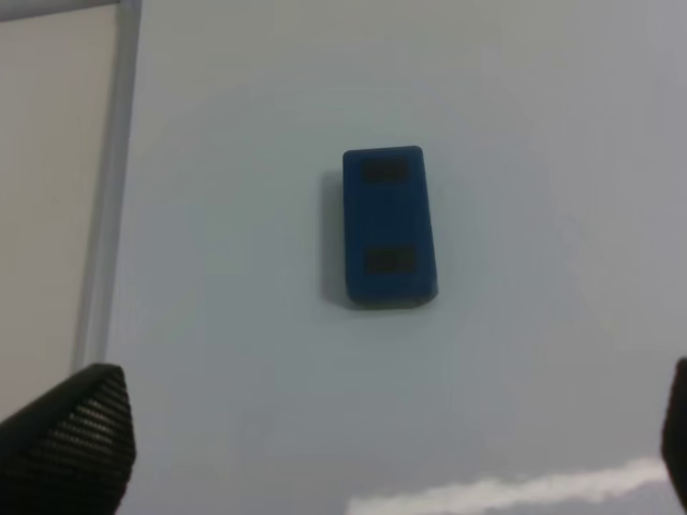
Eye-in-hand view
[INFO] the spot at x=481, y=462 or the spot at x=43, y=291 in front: spot at x=481, y=462
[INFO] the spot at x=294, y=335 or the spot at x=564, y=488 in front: spot at x=564, y=488
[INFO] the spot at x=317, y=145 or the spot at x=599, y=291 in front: spot at x=599, y=291
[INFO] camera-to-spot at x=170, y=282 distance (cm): 43.8
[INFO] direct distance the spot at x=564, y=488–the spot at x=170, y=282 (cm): 27.2
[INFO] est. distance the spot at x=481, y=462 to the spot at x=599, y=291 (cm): 13.0
